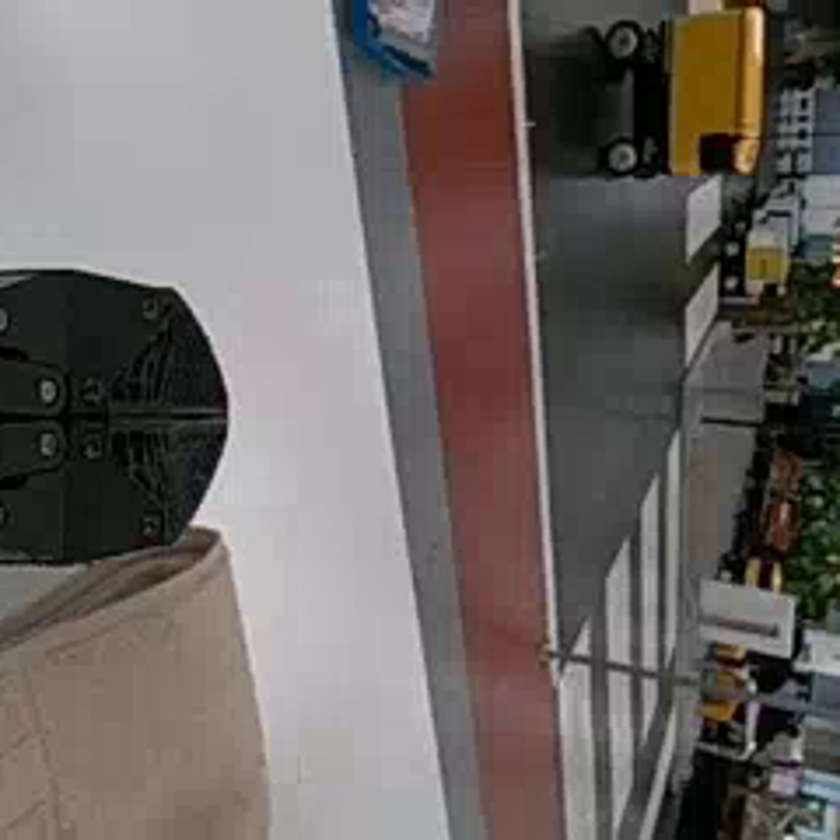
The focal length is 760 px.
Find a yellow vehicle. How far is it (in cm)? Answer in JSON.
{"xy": [694, 61], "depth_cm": 357.2}
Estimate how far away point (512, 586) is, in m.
3.249
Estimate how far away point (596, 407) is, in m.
4.180
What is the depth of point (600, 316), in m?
4.160
